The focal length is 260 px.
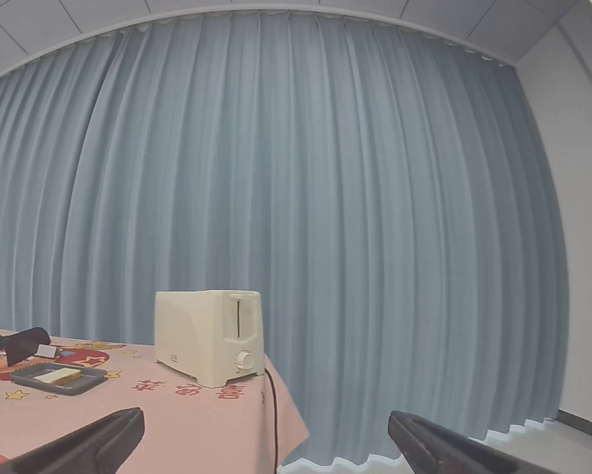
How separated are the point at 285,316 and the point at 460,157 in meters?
1.384

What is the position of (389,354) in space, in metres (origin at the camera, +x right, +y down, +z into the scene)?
(0.482, 0.573, 1.202)

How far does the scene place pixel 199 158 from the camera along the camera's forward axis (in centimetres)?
132.7

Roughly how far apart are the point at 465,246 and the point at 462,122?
0.821 meters

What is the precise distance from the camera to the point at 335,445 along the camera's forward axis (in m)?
1.067

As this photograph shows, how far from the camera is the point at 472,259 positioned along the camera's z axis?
133.8cm

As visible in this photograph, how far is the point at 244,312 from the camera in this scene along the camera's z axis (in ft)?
1.454

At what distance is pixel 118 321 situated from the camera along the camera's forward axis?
1126mm

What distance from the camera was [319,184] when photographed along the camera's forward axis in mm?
1349

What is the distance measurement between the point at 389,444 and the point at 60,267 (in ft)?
6.744

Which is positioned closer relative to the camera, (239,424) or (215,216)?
(239,424)

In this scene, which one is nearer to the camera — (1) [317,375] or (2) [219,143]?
(1) [317,375]

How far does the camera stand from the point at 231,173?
4.338 ft

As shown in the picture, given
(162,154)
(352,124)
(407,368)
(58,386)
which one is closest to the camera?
(58,386)

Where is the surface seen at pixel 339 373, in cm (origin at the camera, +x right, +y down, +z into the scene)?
(22.4, 65.0, 115.5)

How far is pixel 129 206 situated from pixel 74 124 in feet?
2.566

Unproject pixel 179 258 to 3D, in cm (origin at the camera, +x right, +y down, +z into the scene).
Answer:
(-56.1, 9.3, 119.2)

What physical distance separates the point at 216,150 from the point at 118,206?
0.611m

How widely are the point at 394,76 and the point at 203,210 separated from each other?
1481 mm

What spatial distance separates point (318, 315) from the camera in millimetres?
1207

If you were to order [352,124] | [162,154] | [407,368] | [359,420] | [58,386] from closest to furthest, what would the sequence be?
[58,386], [359,420], [407,368], [162,154], [352,124]

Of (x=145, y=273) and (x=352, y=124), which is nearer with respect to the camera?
(x=145, y=273)

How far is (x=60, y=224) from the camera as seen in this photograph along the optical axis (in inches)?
44.58
